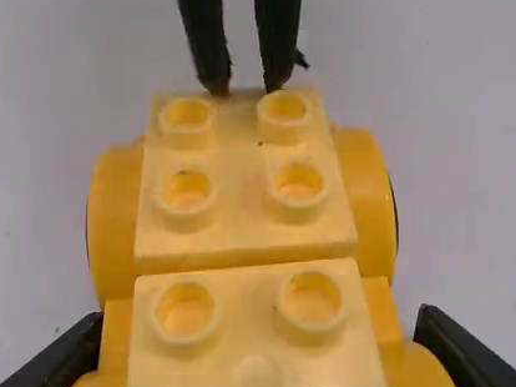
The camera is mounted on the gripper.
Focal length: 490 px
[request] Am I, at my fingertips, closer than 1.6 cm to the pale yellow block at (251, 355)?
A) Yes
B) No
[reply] B)
